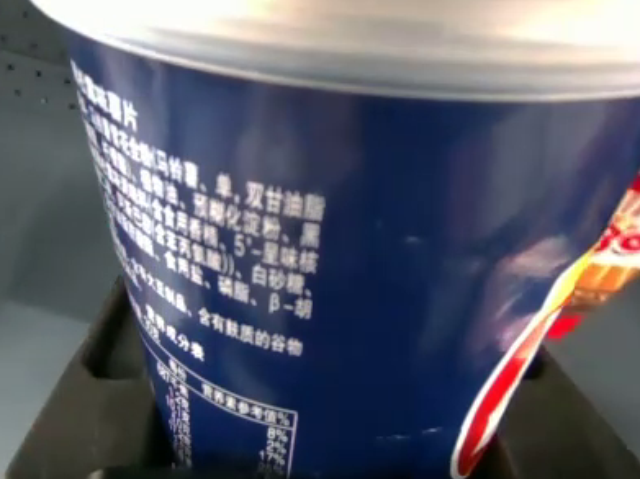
- What is the direct line distance between the surface at x=51, y=319 and the surface at x=51, y=262?
[1] 4.8 centimetres [2] 2.7 centimetres
- [1] 4.8 centimetres
- Is it the case that the surface at x=616, y=316 is closer to the camera than the surface at x=51, y=319?
[1] No [2] Yes
- [1] No
- From this vantage point, how far off is the surface at x=51, y=262?
[1] 36.4 centimetres [2] 60.1 centimetres
- [1] 36.4 centimetres
- For this image, is the camera closer to the surface at x=601, y=394 or not, when compared with the surface at x=0, y=136?
[1] No [2] Yes
- [2] Yes
